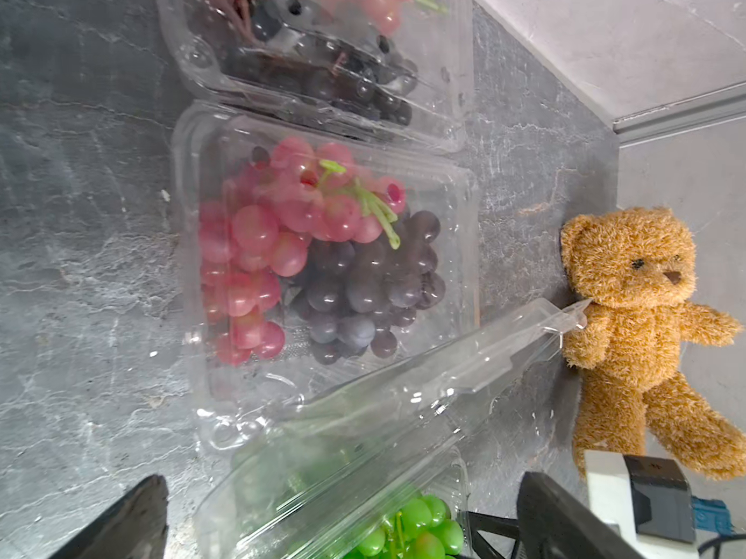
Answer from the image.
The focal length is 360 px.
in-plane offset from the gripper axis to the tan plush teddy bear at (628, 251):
12.2 in right and 1.9 in down
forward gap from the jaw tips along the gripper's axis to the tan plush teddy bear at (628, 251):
12.3 in
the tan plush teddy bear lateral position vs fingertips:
12.2 in right
